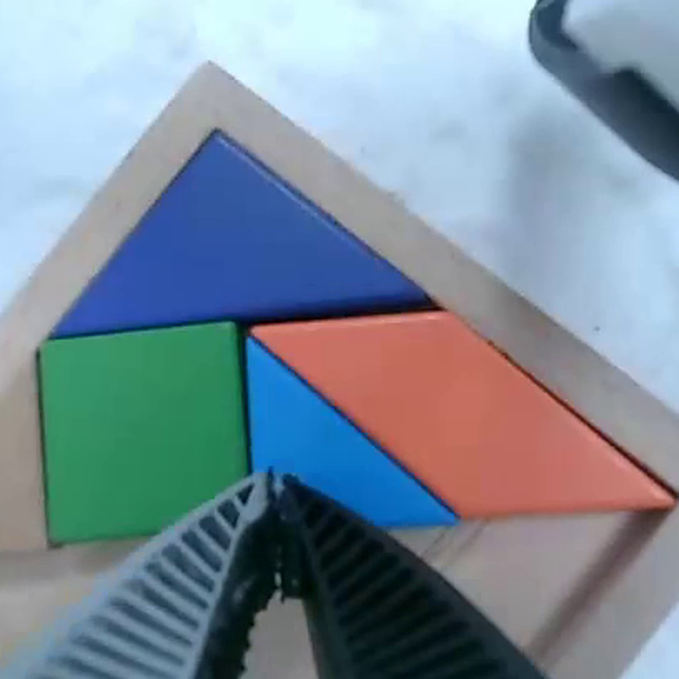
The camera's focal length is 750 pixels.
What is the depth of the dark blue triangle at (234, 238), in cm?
13.5
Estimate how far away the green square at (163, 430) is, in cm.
13.0
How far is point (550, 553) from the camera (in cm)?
12.6
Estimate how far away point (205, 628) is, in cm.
9.0
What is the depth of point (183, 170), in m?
0.132
